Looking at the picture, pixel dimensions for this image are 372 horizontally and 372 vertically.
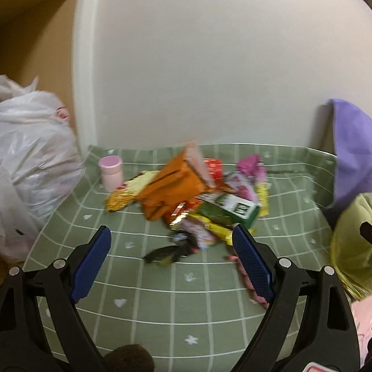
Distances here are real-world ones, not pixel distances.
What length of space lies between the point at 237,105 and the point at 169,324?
16.42 inches

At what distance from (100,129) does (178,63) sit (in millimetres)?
238

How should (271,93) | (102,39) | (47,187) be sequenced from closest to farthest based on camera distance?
(47,187) → (102,39) → (271,93)

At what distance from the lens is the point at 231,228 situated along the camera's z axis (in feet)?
0.924

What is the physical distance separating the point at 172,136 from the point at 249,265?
35.2 centimetres

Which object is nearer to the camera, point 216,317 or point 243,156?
point 216,317

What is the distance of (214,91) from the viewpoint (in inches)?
13.13

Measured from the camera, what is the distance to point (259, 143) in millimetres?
403

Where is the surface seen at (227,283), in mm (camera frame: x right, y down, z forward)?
(65, 147, 234)

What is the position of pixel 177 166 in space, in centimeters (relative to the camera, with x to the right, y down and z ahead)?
(-1.4, -3.1, 27.7)

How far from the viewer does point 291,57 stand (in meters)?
0.266

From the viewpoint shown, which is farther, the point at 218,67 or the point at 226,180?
the point at 226,180

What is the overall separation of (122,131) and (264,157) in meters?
0.336

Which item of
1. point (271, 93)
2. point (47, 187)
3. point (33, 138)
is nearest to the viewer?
point (33, 138)

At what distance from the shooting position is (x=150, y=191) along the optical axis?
285 mm

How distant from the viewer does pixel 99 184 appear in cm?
36.3

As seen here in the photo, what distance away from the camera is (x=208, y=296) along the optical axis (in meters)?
0.214

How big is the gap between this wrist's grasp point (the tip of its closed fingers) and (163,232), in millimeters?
178

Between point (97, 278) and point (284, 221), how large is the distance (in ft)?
1.233

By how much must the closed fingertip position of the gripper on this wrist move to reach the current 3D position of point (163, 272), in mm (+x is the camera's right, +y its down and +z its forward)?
(-19, 96, 107)

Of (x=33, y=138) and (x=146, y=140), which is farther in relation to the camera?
(x=146, y=140)

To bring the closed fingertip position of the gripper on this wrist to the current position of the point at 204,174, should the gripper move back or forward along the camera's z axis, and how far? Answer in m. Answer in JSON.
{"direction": "forward", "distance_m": 0.129}

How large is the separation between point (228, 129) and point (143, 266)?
1.086 feet

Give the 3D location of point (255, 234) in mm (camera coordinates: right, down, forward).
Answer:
(136, 94, 316)

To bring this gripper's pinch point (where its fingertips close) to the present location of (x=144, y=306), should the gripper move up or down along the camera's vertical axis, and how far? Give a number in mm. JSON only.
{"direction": "down", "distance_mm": 128}

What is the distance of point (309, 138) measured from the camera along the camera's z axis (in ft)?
1.265

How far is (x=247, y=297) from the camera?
214 mm
